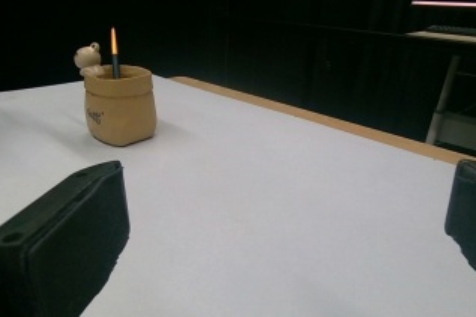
1. Edge to edge, how wide is the tan pot @ x=120, y=113?
Roughly 0.073 meters
2. Could you estimate how far the tan pot @ x=120, y=113 is from the camera?
Roughly 0.356 meters
